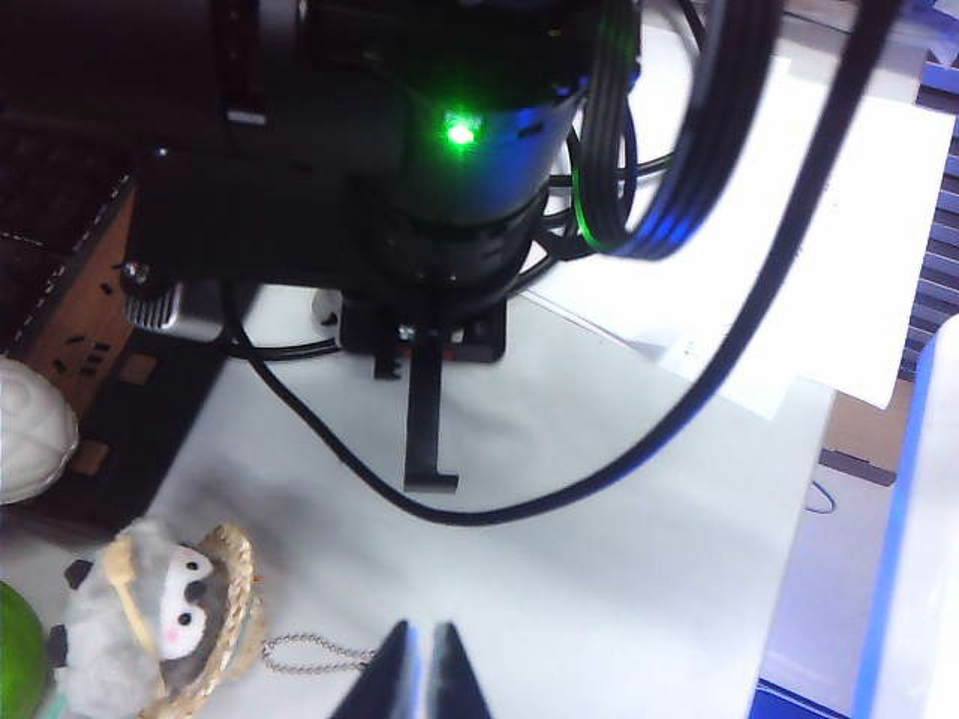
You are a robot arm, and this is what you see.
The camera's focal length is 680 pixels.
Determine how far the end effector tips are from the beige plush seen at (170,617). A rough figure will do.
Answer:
About 17 cm from the beige plush seen at (170,617).
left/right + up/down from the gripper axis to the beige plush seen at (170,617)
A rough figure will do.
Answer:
The sideways and vertical offset from the gripper's axis to the beige plush seen at (170,617) is 10 cm to the left and 11 cm down.
